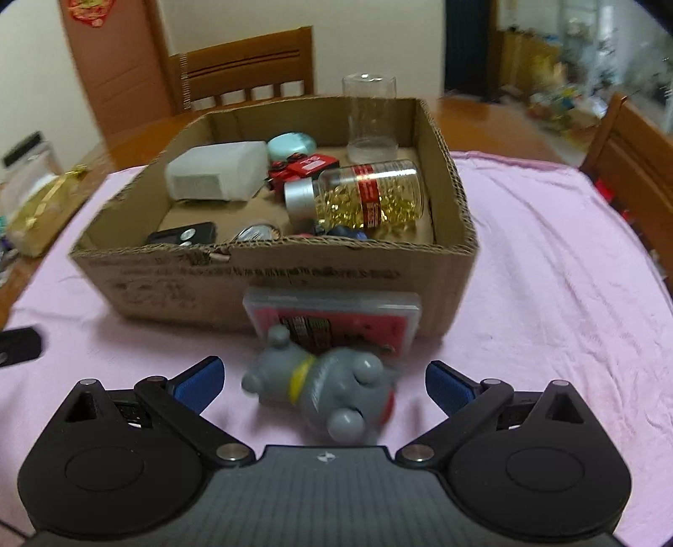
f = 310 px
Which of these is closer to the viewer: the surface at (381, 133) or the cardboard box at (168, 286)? cardboard box at (168, 286)
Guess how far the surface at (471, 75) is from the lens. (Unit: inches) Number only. 108.8
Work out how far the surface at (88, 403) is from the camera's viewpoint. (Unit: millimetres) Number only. 68
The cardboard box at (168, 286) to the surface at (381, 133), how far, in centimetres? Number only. 23.4
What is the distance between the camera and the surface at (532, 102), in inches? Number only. 93.7
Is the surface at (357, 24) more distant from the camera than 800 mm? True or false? true
